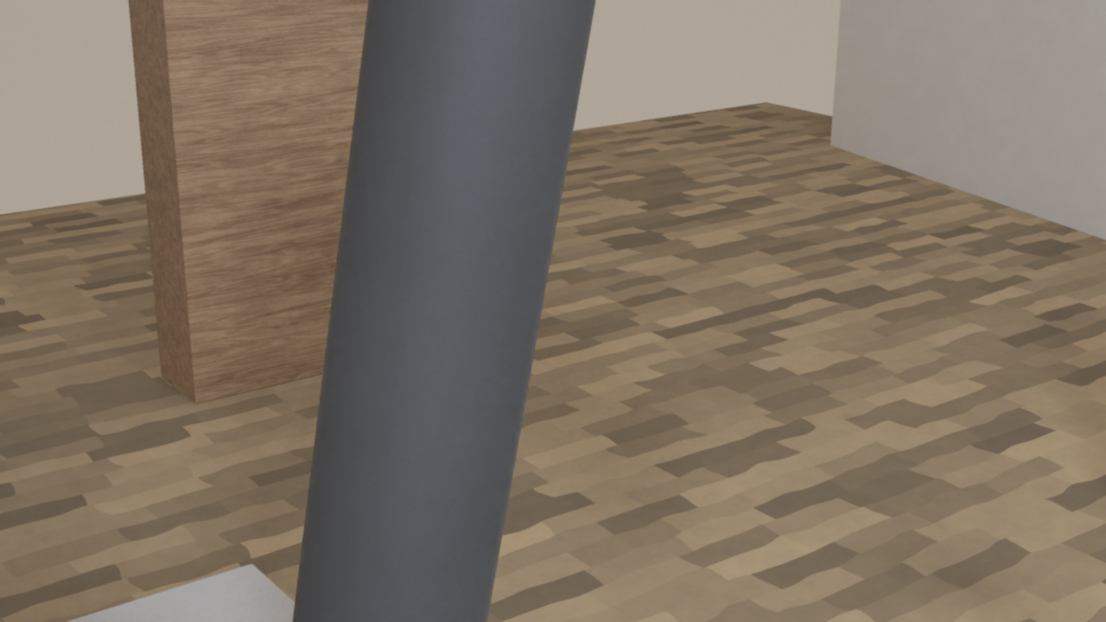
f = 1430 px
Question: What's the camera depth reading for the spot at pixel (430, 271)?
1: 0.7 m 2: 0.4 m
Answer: 2

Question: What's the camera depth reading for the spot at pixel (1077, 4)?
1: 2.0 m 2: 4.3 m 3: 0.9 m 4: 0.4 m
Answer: 2

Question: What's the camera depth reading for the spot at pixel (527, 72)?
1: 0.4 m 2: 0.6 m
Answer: 1

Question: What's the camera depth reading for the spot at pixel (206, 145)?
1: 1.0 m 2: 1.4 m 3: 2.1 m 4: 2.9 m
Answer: 4

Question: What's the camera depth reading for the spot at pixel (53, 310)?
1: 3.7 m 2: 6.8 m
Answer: 1

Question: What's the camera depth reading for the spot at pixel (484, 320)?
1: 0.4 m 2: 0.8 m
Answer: 1

